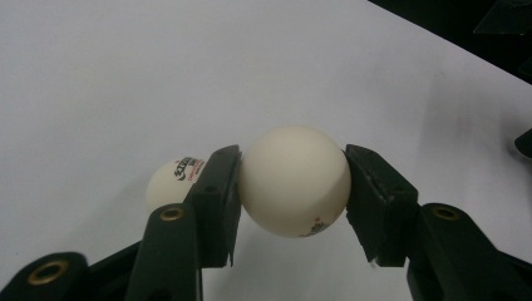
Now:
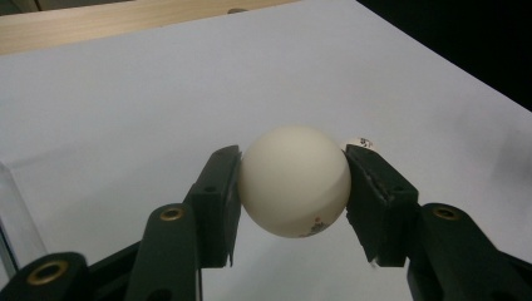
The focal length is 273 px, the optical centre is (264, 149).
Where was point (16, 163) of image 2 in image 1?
out of view
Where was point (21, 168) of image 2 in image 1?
out of view
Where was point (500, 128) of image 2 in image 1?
[423, 73]
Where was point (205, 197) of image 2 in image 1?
on the gripper
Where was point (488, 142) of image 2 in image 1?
[411, 96]
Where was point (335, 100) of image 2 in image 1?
[181, 84]
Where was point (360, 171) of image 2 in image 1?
on the gripper
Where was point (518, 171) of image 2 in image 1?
[449, 129]
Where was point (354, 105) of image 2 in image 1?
[213, 86]
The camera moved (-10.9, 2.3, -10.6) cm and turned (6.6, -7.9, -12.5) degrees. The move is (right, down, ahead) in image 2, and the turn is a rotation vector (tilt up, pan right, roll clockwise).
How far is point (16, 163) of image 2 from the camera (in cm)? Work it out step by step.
Match in image 1: out of view, so can't triangulate
Estimated depth ≈ 18.8 cm
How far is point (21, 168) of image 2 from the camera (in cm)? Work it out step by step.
Match in image 1: out of view, so can't triangulate
Estimated depth ≈ 18.7 cm
